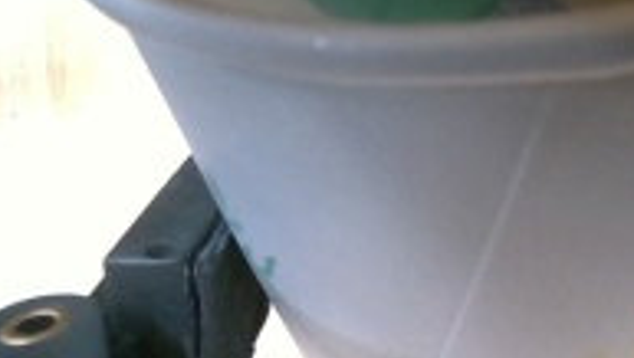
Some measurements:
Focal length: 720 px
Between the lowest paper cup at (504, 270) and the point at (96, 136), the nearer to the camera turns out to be the lowest paper cup at (504, 270).
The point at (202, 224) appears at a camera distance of 78 millimetres.
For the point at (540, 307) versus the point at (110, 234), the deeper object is the point at (110, 234).
